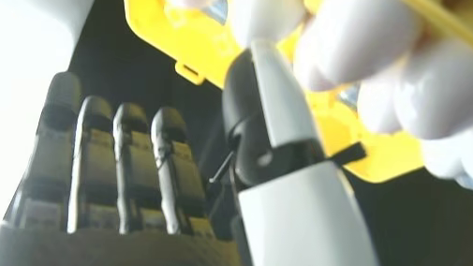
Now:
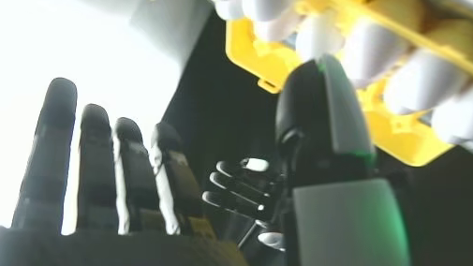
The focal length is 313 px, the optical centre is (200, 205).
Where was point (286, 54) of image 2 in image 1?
[211, 29]
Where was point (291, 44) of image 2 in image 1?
[218, 15]
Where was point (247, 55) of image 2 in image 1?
[156, 26]
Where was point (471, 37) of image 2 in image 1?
out of view
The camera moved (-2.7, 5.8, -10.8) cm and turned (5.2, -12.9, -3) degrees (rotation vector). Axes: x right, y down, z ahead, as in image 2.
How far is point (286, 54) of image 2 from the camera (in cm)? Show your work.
Same point in image 1: (211, 29)
Lens distortion: small
With the camera's turn undone = (211, 29) rotated by (-5.2, 12.9, 3) degrees = (290, 62)
Parallax in y = 62 - 54 = 8 px, too small to triangulate
Depth by eye: about 39.3 cm
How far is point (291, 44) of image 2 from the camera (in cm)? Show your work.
Same point in image 1: (218, 15)
Lens distortion: small
With the camera's turn undone = (218, 15) rotated by (-5.2, 12.9, 3) degrees = (297, 48)
Parallax in x = 297 - 291 = 6 px, too small to triangulate
Depth by eye: about 37.1 cm
